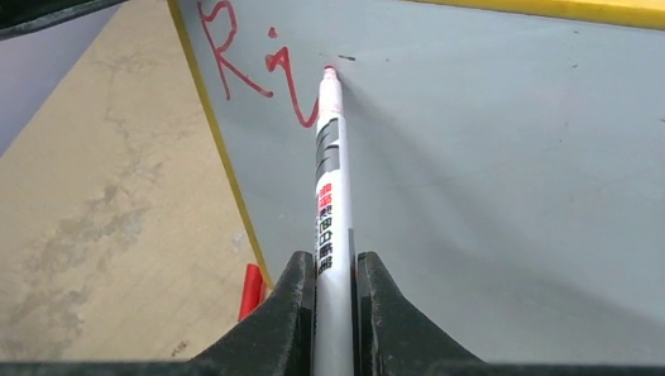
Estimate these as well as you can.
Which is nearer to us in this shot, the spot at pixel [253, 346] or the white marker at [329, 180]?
spot at pixel [253, 346]
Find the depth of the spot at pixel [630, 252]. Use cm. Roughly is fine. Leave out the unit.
17
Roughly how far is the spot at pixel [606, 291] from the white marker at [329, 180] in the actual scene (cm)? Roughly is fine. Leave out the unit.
11
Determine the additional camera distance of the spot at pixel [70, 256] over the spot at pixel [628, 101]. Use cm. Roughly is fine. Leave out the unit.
33
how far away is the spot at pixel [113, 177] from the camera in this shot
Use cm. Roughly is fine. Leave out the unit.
50
